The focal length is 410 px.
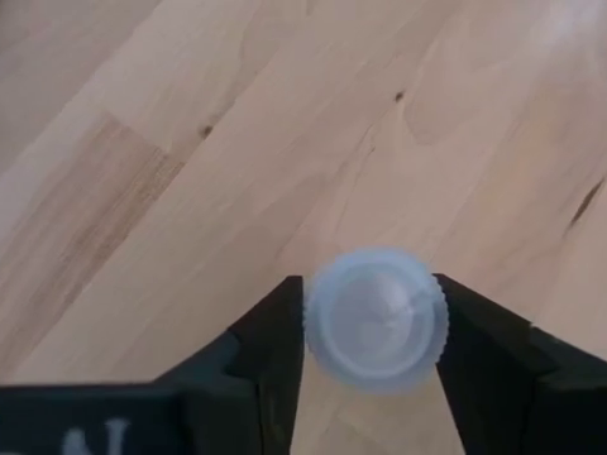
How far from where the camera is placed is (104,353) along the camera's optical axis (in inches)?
5.58

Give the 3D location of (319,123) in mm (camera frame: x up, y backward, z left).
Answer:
(41, -159, -6)

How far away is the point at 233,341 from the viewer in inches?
2.76

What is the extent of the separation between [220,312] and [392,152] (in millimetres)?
88

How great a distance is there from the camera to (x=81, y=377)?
0.460 feet

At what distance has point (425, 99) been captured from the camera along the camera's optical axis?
0.532 feet

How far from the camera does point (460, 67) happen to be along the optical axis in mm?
165

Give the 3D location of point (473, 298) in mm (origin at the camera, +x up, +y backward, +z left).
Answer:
(-16, -89, -38)

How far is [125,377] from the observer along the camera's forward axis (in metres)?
0.141

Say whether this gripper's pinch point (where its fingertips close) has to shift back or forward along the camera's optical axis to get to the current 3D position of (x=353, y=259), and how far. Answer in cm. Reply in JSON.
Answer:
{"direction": "back", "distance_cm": 1.8}

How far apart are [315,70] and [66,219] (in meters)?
0.107

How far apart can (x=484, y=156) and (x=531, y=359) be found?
0.115m

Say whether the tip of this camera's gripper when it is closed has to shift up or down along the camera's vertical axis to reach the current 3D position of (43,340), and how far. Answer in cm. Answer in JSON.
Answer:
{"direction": "down", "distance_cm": 2.0}

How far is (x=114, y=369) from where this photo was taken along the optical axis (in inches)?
5.55

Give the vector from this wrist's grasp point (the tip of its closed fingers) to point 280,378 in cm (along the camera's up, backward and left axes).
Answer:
(-0.8, 3.7, 2.3)

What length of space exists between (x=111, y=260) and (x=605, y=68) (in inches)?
8.51

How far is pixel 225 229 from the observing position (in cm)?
15.0

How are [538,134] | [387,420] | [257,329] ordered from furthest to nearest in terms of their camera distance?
[538,134] > [387,420] > [257,329]

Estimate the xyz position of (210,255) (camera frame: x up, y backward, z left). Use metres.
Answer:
(-0.010, -0.149, 0.033)

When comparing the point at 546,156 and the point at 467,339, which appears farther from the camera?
the point at 546,156

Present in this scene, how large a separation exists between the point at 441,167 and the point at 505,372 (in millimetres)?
104

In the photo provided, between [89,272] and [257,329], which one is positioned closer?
[257,329]

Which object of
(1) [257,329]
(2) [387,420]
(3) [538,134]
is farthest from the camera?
(3) [538,134]

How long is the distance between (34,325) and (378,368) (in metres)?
0.120

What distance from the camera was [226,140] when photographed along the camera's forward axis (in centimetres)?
15.6

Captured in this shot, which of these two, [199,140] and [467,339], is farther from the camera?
[199,140]

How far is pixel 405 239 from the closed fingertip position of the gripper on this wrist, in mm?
50
